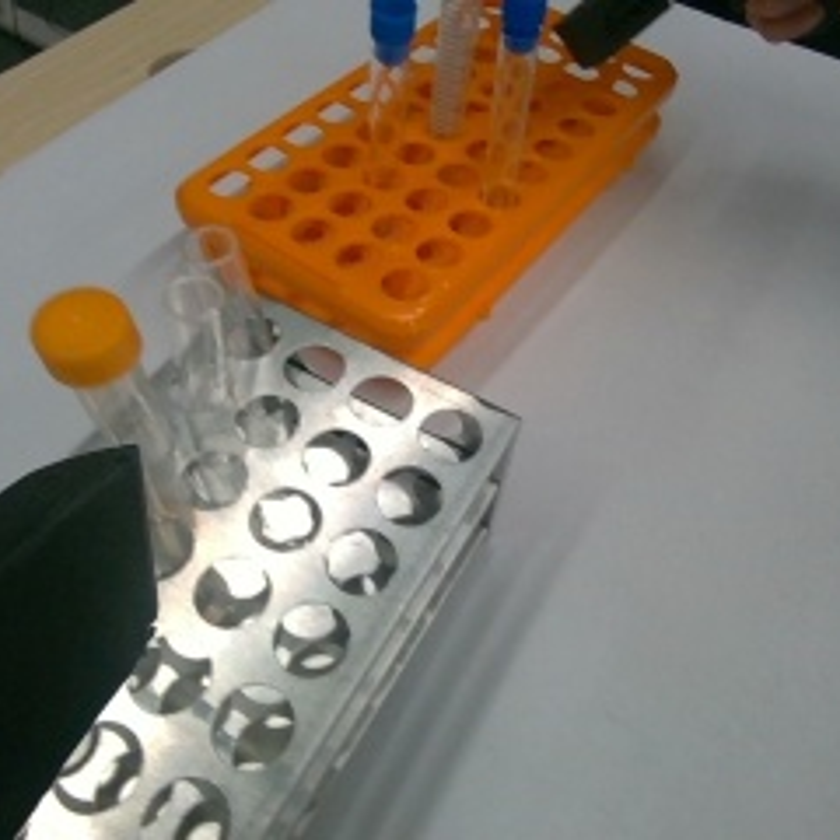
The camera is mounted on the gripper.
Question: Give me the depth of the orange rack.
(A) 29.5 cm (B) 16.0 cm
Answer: A

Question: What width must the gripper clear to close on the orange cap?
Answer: 1.9 cm

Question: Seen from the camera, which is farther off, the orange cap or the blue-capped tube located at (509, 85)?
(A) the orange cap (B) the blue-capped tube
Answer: B

